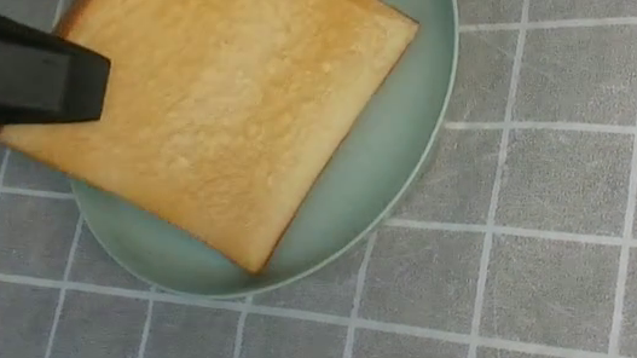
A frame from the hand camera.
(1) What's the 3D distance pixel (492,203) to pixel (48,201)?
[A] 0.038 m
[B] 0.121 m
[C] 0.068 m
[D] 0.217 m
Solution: [D]
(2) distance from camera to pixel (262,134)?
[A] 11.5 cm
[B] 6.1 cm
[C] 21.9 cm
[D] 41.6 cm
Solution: [D]
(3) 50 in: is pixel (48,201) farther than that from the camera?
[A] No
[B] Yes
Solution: [A]
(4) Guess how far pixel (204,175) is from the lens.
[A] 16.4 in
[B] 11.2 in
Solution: [A]
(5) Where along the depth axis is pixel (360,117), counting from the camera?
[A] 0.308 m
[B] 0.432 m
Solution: [B]
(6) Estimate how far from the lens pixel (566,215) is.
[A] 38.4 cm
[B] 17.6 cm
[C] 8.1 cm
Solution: [A]
